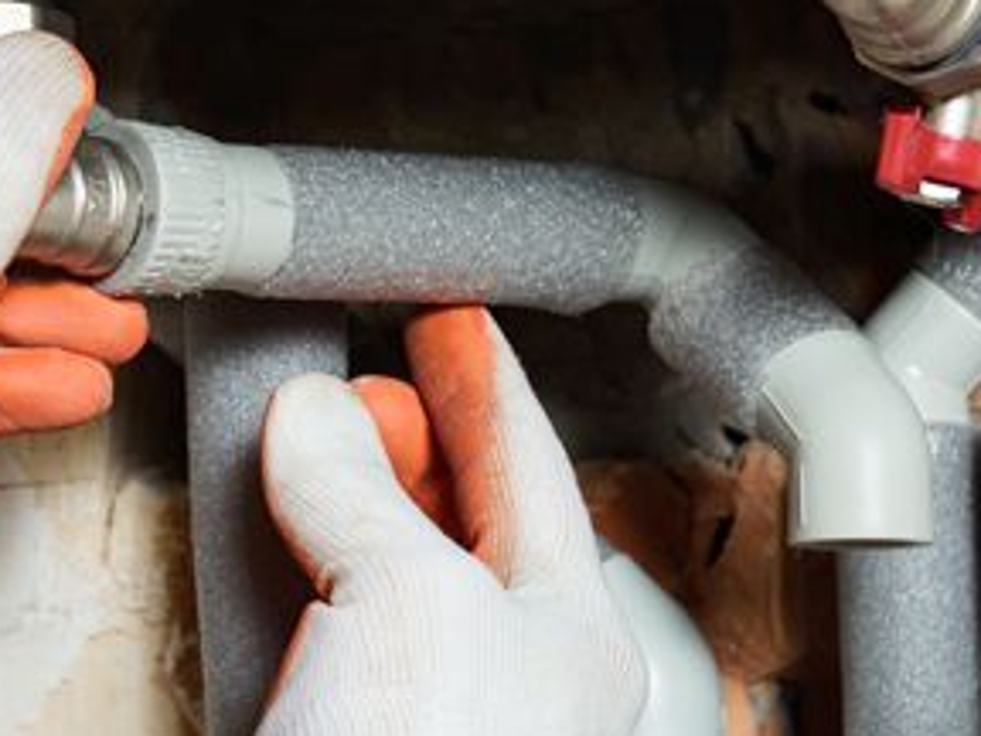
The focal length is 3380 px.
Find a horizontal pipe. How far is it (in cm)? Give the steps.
Position in the image: (556, 274)
Edges: (100, 138), (917, 417)
Span in the image = sqrt((917 - 100)**2 + (417 - 138)**2) = 863 px
Actual span ~ 25.7 cm
Distance from the camera = focal length * actual span / span in the image = 3380 * 25.7 / 863 = 100.7 cm
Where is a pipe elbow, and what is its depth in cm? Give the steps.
Position in the image: (846, 444)
Edges: (808, 339), (880, 546)
Span in the image = sqrt((880 - 808)**2 + (546 - 339)**2) = 219 px
Actual span ~ 6.4 cm
Distance from the camera = focal length * actual span / span in the image = 3380 * 6.4 / 219 = 98.8 cm
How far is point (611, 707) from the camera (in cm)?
99.1
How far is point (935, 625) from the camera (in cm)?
100.7
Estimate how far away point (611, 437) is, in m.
1.116
